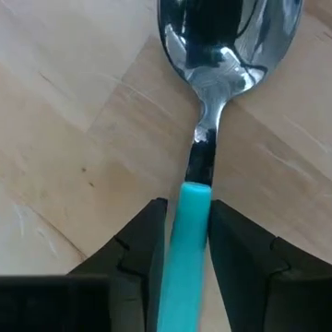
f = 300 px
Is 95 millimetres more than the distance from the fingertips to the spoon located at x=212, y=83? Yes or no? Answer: Yes.
